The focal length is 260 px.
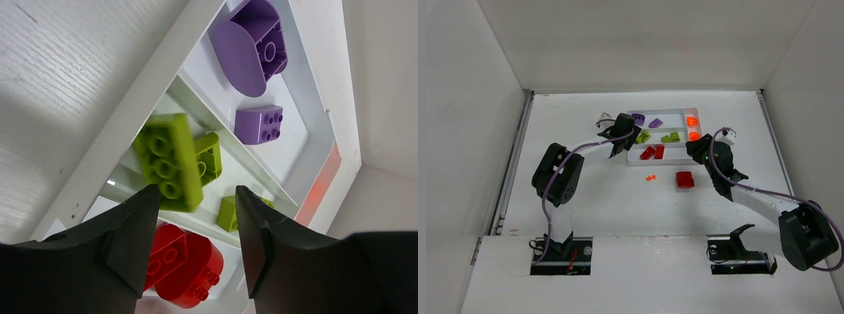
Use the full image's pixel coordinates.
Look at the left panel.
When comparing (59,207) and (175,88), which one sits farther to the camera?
(175,88)

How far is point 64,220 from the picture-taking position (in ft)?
0.44

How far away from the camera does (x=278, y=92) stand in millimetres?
275

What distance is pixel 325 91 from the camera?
365mm

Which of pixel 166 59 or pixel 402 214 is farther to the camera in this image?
pixel 402 214

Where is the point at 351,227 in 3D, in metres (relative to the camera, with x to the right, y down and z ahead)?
(0.368, 0.174, 0.661)

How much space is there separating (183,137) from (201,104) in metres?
0.04

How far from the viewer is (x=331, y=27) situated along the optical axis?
0.32 metres

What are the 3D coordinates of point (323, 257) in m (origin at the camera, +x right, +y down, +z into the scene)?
(0.020, 0.017, 0.044)

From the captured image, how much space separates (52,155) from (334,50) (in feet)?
1.17

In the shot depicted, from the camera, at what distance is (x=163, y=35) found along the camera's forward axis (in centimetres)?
16.7

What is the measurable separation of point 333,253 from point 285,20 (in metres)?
0.20

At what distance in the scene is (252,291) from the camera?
3.71 inches

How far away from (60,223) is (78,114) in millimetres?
63

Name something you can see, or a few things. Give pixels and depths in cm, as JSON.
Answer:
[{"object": "lime brick", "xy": [166, 164], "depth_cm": 15.7}]

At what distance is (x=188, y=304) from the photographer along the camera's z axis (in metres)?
0.22

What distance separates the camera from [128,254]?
8.7 cm

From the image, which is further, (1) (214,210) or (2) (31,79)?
(1) (214,210)
